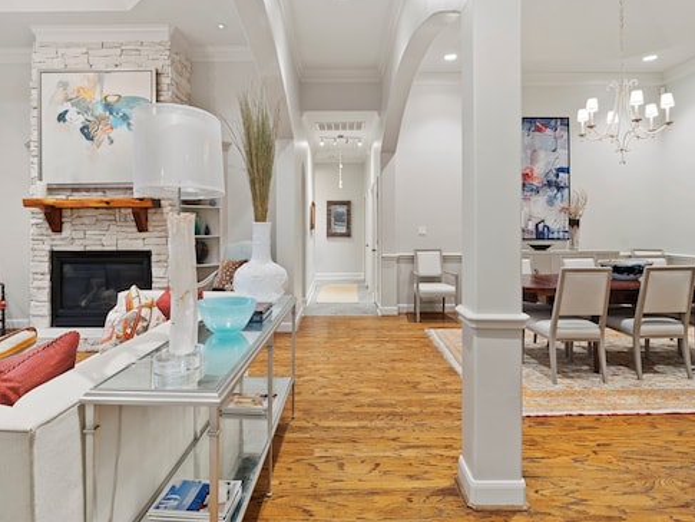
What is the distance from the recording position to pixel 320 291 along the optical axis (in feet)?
30.4

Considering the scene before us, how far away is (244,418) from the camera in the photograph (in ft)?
7.40

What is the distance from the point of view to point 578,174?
6589mm

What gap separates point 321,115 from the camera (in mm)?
6358

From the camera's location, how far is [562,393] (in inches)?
131

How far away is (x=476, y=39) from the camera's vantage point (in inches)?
76.5

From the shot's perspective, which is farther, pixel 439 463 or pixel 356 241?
pixel 356 241

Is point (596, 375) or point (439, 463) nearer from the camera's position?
point (439, 463)

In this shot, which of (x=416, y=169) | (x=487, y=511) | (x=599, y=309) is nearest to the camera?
(x=487, y=511)

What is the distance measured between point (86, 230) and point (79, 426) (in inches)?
185

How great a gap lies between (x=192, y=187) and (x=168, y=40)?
4438 millimetres

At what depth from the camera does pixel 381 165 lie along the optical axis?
6.39 m

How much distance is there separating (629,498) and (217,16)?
17.3 feet

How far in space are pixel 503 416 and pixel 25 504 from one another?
5.81ft

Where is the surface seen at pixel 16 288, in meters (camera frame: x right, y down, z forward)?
(-4.18, 0.35, 5.51)

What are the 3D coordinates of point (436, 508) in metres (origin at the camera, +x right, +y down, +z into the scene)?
(0.40, 1.10, 1.99)

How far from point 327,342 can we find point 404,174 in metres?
2.97

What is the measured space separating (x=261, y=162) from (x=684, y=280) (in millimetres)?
3399

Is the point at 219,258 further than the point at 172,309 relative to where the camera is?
Yes

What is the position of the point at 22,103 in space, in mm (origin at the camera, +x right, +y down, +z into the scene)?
(-4094, -1977, 5452)

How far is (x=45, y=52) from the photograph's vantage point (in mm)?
4957

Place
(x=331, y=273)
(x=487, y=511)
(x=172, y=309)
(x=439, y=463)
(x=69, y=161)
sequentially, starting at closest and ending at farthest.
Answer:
(x=172, y=309) < (x=487, y=511) < (x=439, y=463) < (x=69, y=161) < (x=331, y=273)

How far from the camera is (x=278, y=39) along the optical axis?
4.04m
